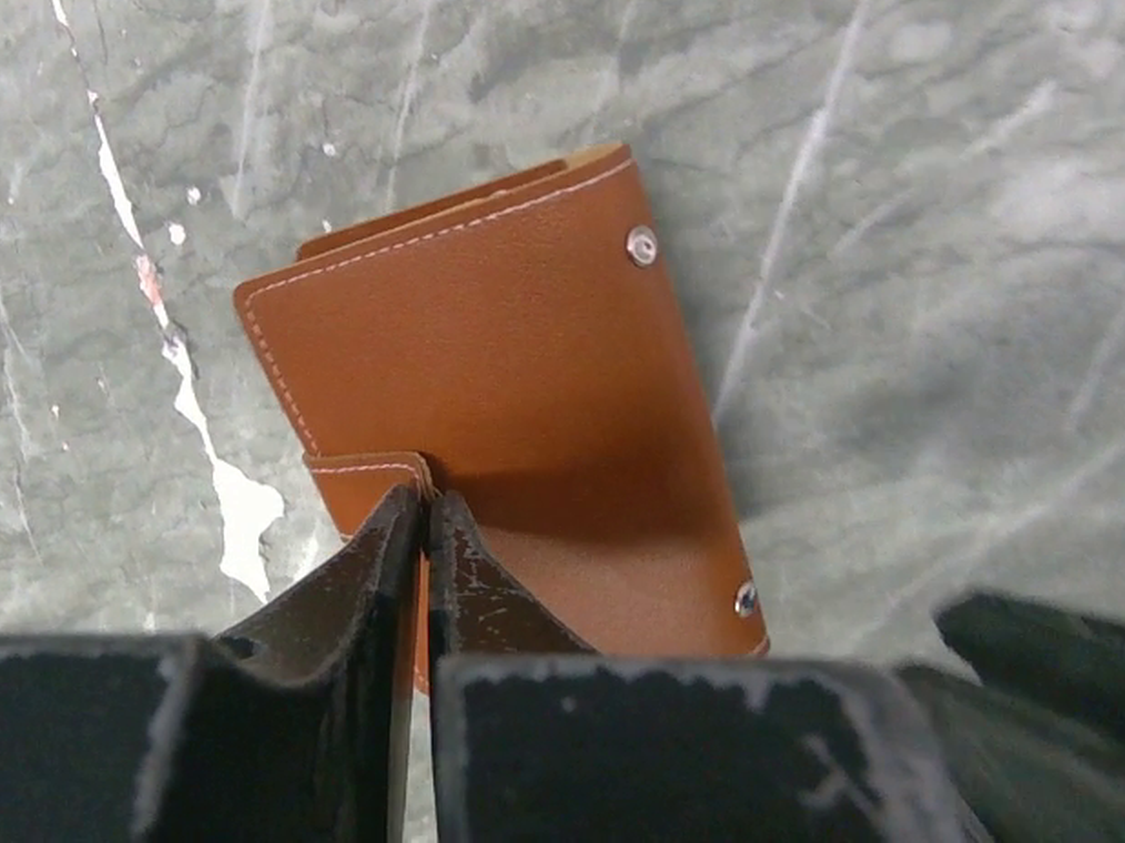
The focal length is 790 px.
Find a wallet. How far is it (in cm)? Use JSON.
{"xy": [465, 325], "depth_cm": 14.2}
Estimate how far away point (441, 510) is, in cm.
13.1
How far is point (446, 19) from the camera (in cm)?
14.1
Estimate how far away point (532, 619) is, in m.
0.087
